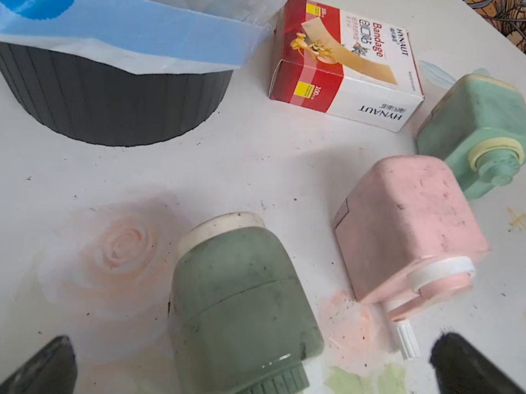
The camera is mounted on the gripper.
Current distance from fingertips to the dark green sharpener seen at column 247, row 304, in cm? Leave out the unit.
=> 5.4
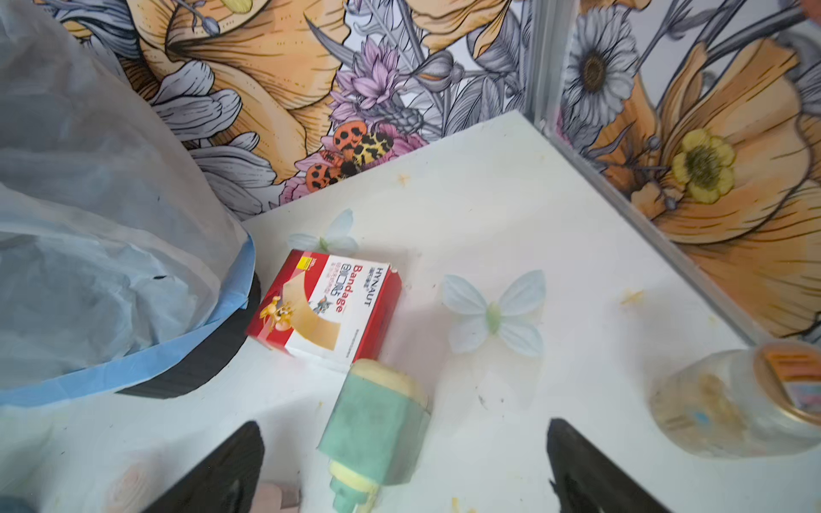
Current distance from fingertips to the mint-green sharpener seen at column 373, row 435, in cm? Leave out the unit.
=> 10.1
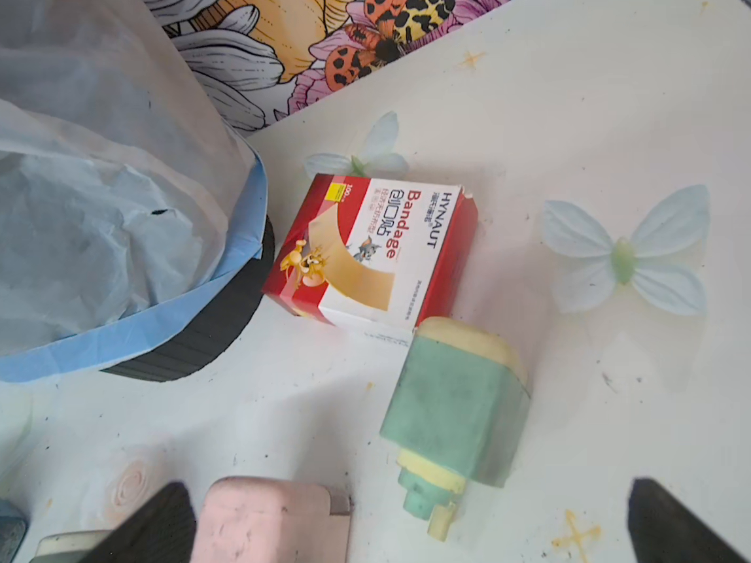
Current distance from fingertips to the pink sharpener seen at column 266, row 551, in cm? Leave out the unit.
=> 15.3
